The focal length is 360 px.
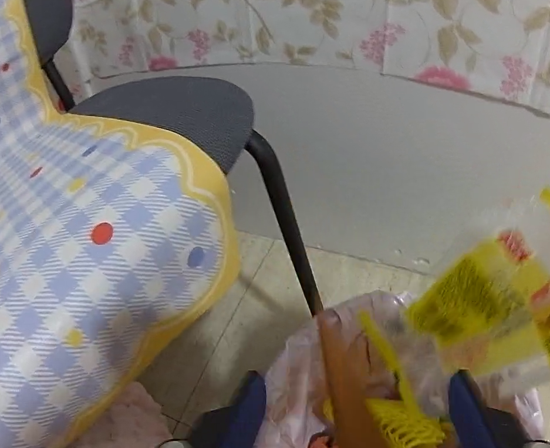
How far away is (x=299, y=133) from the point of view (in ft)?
2.029

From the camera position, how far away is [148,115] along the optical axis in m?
0.300

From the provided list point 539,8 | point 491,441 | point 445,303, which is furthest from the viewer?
point 539,8

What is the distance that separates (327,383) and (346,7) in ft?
1.588

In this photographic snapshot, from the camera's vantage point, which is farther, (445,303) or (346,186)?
(346,186)

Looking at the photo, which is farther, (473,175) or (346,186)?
(346,186)

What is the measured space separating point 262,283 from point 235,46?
0.466 meters

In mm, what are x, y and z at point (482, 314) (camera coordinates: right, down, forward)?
(125, 52, 188)

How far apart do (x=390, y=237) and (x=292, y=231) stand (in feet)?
1.196

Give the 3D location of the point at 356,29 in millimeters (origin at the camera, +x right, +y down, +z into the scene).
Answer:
(98, -280, 455)

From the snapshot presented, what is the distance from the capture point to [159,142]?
25.3 cm

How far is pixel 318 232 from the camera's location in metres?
0.760

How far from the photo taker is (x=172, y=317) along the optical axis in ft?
0.781

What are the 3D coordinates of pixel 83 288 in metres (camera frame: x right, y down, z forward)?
(-0.110, 0.031, 0.182)

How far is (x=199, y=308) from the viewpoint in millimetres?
259

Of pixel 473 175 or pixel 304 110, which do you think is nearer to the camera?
pixel 473 175

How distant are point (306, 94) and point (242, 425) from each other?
543 mm

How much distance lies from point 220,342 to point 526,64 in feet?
2.246

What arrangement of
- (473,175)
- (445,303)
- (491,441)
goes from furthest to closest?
(473,175) → (445,303) → (491,441)

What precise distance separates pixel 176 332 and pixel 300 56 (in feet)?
1.453

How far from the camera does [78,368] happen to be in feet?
0.575

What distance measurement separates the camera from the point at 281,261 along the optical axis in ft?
2.579

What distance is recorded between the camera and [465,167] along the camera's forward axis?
20.06 inches
